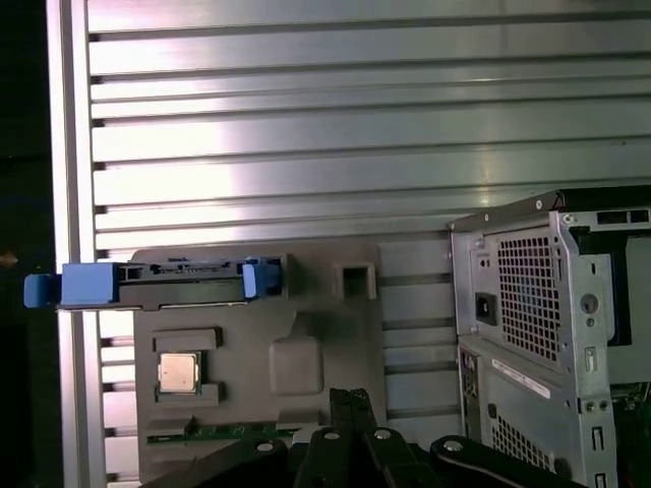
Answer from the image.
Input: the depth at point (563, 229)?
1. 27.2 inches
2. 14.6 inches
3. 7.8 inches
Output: 3
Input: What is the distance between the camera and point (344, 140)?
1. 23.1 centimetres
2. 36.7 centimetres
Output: 2
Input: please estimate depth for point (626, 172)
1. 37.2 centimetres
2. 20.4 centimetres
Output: 1
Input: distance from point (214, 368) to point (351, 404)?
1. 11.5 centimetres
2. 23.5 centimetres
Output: 2
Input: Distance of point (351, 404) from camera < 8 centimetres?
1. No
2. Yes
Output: 1
